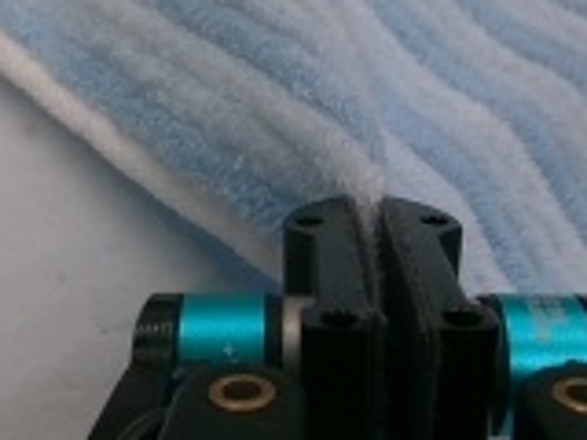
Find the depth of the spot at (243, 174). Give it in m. It's roughly 0.117 meters from the lens.
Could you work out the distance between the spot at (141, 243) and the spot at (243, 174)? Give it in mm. About 21 millimeters apart.
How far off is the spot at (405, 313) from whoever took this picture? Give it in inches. 3.4 inches from the camera.
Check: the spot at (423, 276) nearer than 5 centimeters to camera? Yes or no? No.
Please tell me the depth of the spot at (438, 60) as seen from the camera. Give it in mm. Approximately 165 millimeters.
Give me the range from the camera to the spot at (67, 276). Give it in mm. Estimated at 124 millimeters.
